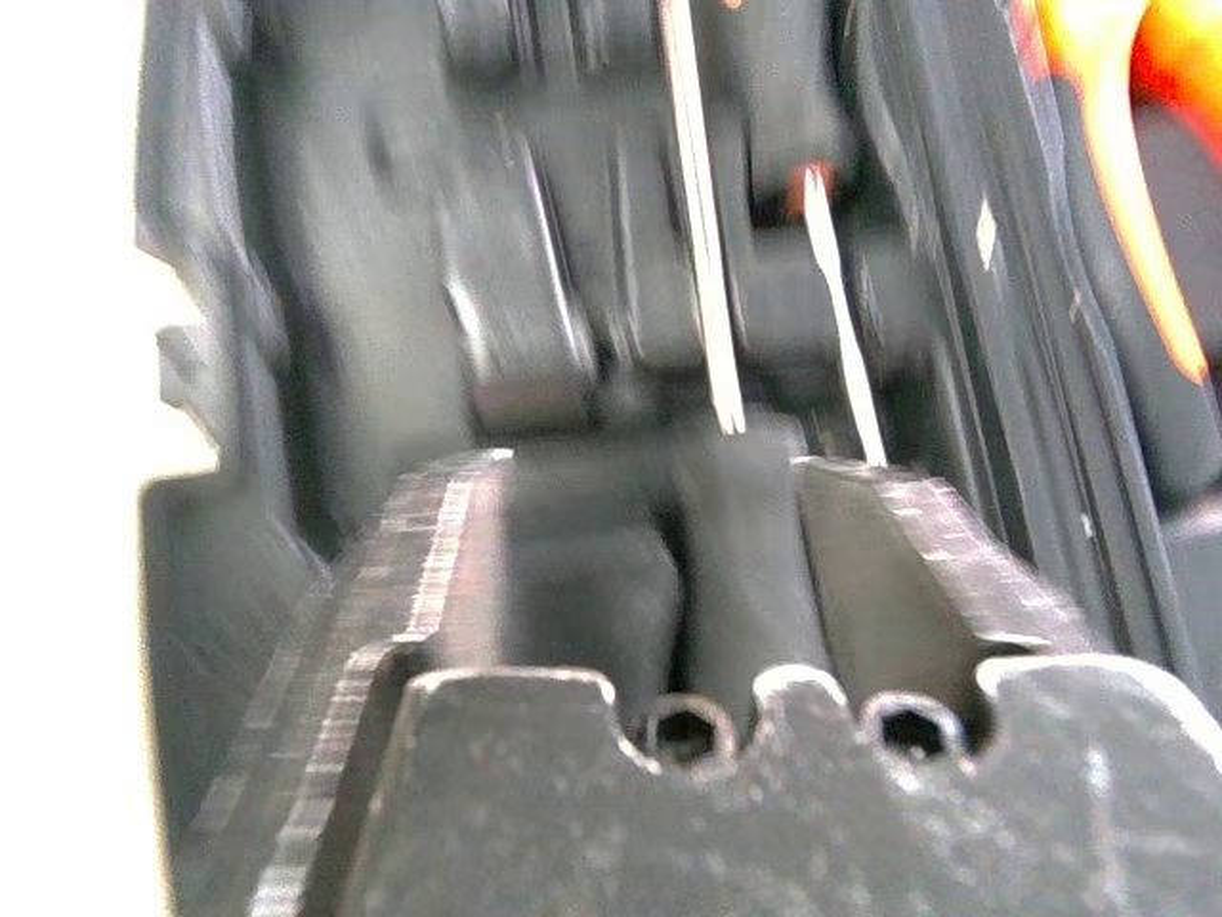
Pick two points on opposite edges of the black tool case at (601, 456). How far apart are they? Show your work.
Actual size ≈ 16.2 cm
Edges: (221, 457), (1141, 455)
Size in the image = √((1141 − 221)² + (457 − 455)²) = 920 px
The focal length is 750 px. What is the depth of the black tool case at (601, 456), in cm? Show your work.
Depth = focal length × actual size / size in the image = 750 × 16.2 / 920 = 13.2 cm
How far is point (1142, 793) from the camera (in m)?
0.062
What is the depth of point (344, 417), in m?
0.147
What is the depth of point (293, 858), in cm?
6.3
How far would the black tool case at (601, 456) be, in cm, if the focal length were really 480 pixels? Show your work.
Depth = focal length × actual size / size in the image = 480 × 16.2 / 920 = 8.5 cm
